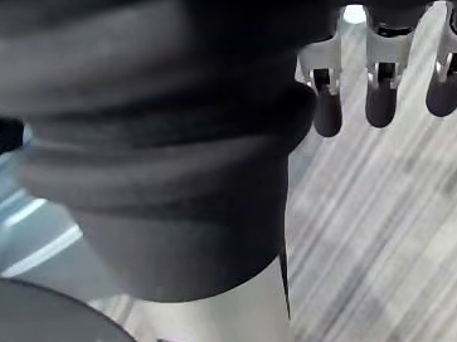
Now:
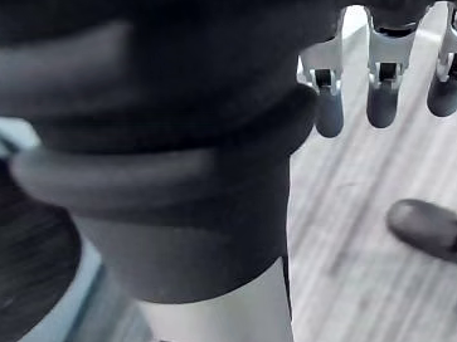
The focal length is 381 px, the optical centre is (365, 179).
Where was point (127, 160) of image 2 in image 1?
on the gripper
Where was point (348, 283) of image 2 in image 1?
out of view
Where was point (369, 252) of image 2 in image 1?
out of view
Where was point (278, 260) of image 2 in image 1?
on the gripper
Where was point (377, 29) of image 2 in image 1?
on the gripper
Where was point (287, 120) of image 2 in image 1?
on the gripper
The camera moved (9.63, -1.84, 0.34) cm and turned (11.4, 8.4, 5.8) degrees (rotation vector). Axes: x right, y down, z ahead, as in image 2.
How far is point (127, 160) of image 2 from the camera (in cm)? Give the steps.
Same point in image 1: it moves with the camera, so can't triangulate
Depth by eye ≈ 4.9 cm
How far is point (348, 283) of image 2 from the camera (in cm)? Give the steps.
Same point in image 1: out of view, so can't triangulate
Depth by eye ≈ 57.4 cm
